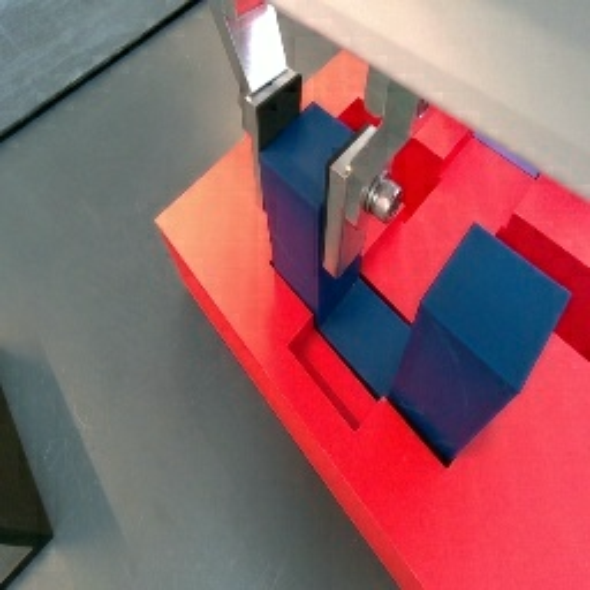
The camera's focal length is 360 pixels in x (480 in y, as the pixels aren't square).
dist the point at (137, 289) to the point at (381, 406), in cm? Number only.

17.7

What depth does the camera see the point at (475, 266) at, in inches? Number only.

4.3

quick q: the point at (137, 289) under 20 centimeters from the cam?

no

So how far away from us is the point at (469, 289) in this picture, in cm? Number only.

10.7

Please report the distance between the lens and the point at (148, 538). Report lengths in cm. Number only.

18.5

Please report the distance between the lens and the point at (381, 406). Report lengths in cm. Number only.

14.7

